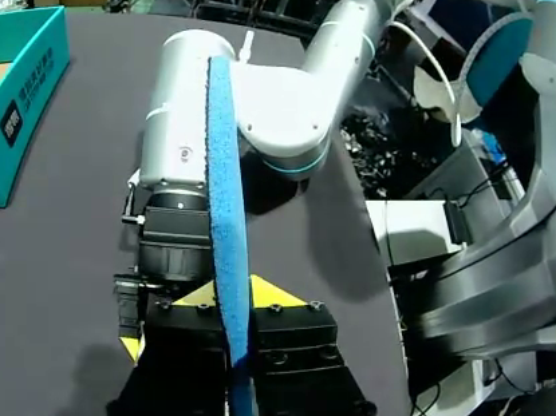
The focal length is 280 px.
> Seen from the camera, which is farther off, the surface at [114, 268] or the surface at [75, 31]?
For the surface at [114, 268] versus the surface at [75, 31], the deeper object is the surface at [75, 31].
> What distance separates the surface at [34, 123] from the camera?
The distance between the lens and the surface at [34, 123] is 333 millimeters.
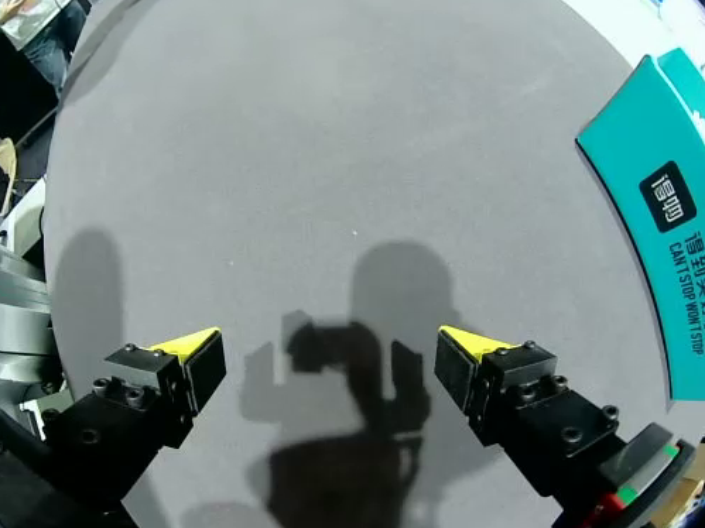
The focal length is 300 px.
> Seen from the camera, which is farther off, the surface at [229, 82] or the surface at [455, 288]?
For the surface at [229, 82] versus the surface at [455, 288], the deeper object is the surface at [229, 82].
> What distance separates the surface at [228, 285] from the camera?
The distance between the lens and the surface at [228, 285] is 219 millimeters.
